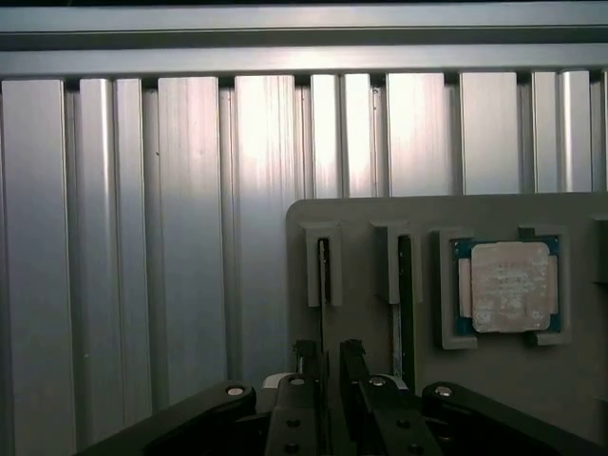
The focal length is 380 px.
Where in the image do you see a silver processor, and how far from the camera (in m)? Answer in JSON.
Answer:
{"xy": [511, 284], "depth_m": 0.177}

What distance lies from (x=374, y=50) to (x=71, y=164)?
0.170 meters

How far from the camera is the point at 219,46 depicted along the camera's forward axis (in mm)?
195

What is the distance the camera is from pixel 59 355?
191 mm

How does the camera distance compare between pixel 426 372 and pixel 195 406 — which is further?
pixel 426 372

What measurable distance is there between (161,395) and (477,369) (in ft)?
0.536

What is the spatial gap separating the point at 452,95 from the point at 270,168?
0.347 feet

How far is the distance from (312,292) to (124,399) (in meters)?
0.116

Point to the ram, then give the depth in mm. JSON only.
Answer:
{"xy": [325, 271], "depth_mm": 167}

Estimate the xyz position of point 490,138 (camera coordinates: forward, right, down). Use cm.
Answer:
(19.8, 10.0, -5.0)

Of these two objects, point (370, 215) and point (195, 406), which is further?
point (370, 215)

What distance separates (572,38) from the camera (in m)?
0.200

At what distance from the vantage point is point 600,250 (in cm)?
19.0

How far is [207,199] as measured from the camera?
0.194m

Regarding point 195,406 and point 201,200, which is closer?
point 195,406

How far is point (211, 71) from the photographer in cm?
19.4

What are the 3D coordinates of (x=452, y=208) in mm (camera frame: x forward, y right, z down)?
(191, 76, -12)

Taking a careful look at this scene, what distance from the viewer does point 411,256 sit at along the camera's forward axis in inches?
6.36

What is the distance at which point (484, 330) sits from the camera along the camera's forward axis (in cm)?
17.7
